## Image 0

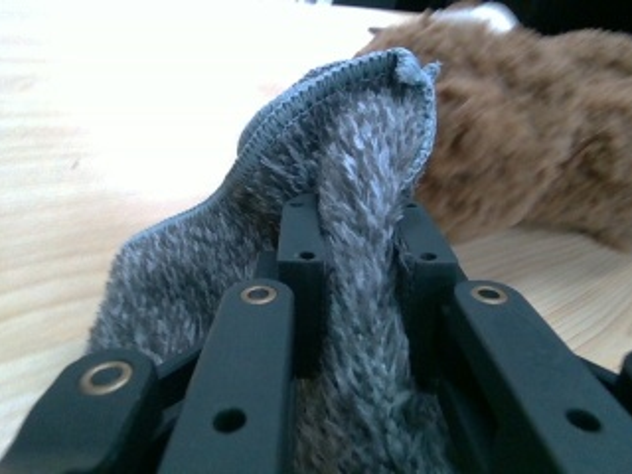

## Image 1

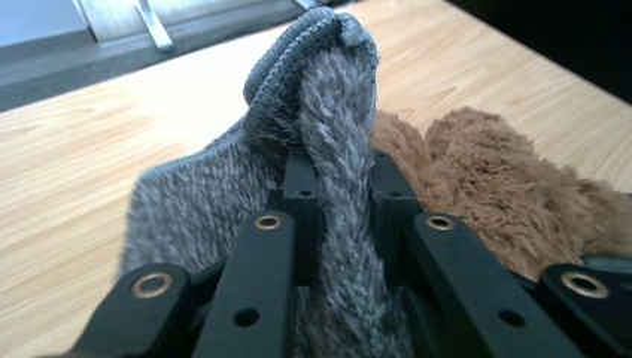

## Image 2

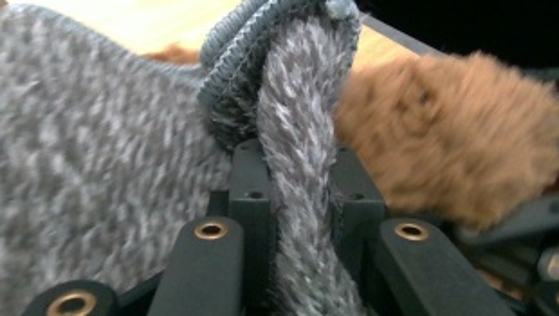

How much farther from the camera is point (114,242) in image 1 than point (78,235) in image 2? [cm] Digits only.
14.1
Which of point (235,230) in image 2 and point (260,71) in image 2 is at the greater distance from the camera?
point (260,71) in image 2
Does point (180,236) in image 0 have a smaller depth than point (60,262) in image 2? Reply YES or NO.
NO
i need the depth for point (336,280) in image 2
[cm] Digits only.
8.2
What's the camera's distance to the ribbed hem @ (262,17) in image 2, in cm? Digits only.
10.2
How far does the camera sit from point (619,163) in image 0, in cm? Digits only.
24.8
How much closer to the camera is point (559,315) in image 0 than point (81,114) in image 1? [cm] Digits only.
8.2
